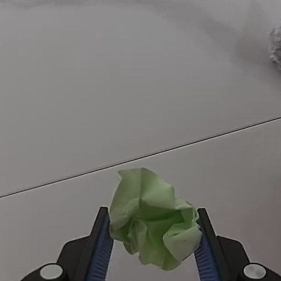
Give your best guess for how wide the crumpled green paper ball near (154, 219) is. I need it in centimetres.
Probably around 3.8 centimeters.

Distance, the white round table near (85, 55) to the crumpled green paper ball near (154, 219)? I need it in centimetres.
The distance is about 20.4 centimeters.

